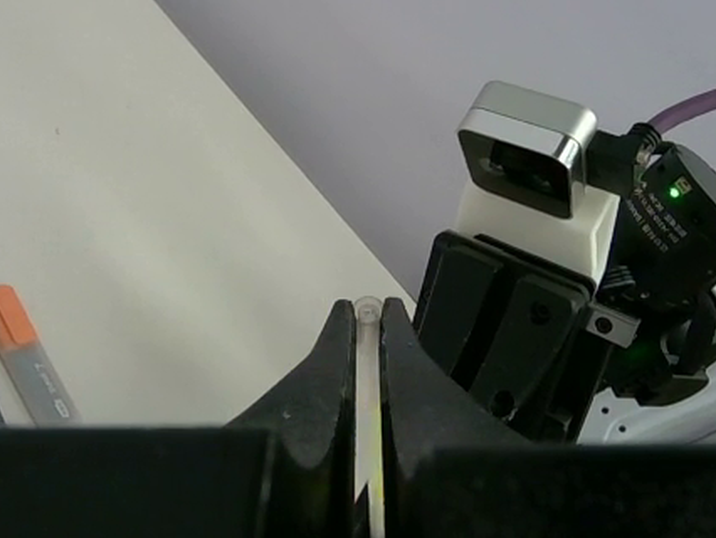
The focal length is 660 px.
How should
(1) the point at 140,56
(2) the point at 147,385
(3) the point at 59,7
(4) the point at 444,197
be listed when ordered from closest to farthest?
(2) the point at 147,385 < (3) the point at 59,7 < (1) the point at 140,56 < (4) the point at 444,197

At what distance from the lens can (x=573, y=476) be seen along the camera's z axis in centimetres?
3.4

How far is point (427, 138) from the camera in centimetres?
80.5

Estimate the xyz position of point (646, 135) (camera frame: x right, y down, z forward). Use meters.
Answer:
(0.098, -0.046, 0.220)

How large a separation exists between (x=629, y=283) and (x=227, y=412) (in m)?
0.328

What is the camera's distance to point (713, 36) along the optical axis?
65.9cm

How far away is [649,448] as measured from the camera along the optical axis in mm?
35

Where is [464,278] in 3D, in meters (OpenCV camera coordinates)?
(0.038, 0.003, 0.234)

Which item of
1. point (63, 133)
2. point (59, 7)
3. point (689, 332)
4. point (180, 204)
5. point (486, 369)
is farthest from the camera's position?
point (59, 7)

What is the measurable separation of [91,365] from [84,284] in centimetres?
6.5

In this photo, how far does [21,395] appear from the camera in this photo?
0.400 metres

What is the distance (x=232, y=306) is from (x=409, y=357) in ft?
1.596

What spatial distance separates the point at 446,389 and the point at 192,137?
0.634 metres

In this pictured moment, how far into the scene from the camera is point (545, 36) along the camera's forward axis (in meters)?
0.717

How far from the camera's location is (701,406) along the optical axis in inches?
19.40

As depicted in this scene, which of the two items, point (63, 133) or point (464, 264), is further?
point (63, 133)

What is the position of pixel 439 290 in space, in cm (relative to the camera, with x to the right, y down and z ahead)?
(2.9, 0.7, 23.8)

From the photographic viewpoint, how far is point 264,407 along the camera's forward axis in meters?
0.089

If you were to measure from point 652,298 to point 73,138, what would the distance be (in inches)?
18.73

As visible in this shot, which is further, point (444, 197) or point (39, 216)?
point (444, 197)

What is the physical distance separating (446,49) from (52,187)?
46.3 cm

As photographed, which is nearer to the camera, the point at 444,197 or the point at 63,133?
the point at 63,133

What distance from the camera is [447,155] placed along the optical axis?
0.803 m
